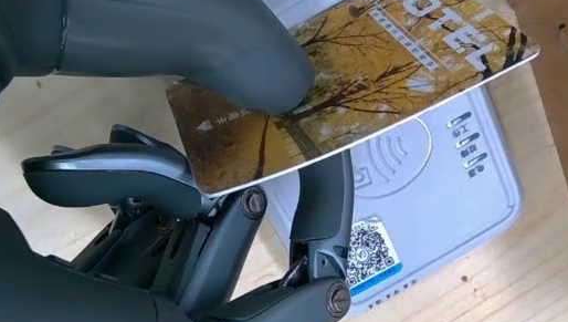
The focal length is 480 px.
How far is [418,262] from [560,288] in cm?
9.1

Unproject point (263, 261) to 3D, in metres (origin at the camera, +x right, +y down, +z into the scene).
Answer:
(-0.008, 0.039, 0.182)

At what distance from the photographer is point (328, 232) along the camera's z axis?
131 millimetres

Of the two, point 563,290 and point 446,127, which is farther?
point 563,290

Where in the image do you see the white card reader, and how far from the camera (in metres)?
(456, 184), 0.162 metres

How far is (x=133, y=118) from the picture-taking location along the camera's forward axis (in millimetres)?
165

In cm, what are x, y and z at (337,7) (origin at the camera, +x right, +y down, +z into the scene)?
(1.6, -4.5, 14.5)

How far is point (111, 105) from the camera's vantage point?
16.3 centimetres

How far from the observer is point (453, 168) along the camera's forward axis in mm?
161

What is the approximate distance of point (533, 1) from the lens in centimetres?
16.3

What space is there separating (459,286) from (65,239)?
0.522 feet

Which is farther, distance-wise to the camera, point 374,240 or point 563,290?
point 563,290

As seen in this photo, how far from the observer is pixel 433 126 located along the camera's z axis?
15.7 centimetres

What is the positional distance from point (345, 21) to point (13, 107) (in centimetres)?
10.9

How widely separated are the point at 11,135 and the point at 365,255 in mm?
125

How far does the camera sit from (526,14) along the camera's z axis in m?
0.170

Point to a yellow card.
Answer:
(357, 66)

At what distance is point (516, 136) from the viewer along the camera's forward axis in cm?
18.9
